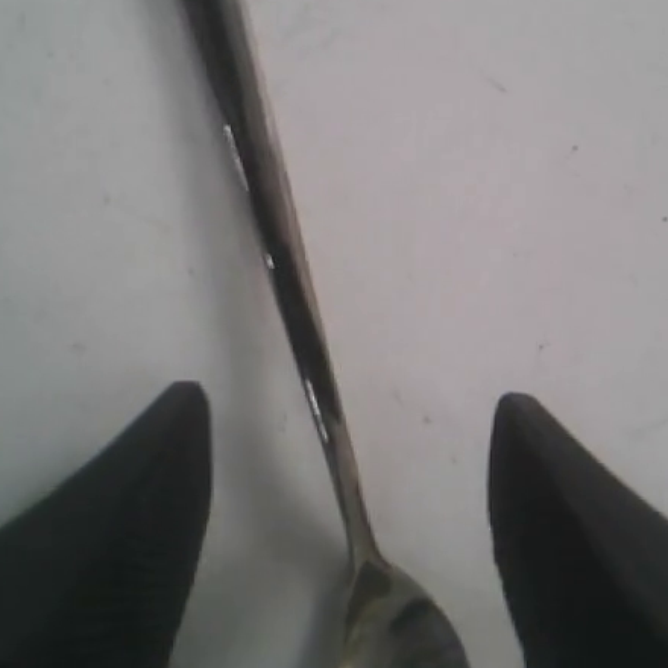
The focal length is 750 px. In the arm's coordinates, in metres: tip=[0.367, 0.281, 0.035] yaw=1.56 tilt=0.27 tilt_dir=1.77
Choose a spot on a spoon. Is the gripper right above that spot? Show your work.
Spoon: at (286, 278)
Spot straight below the gripper: (323, 404)
Offset right in the image ≈ -0.007 m
Offset up in the image ≈ 0.026 m
Image right, in the arm's axes = (cos(yaw), sin(yaw)) = (cos(1.56), sin(1.56)) = (0.011, 1.000)
Image up, in the arm's axes = (-sin(yaw), cos(yaw)) = (-1.000, 0.011)
Move = offset right × image right + offset up × image up = -0.007 × (0.011, 1.000) + 0.026 × (-1.000, 0.011) = (-0.026, -0.007) m
Target = tip + move = (0.367, 0.281) + (-0.026, -0.007) = (0.341, 0.274) m
Length of the move = √((-0.026)² + (-0.007)²) = 0.027 m
Lined up (within 0.02 m)? 0.027 ≥ 0.02, so no
